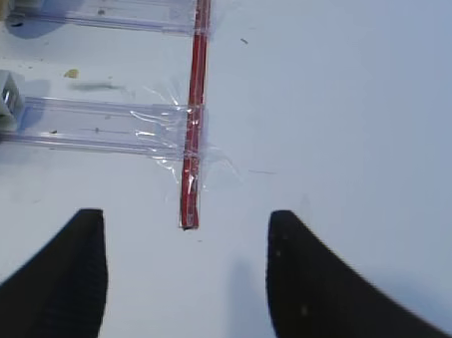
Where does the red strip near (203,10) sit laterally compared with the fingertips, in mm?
right: 15 millimeters
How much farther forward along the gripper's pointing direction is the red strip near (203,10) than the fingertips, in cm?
about 29.7 centimeters
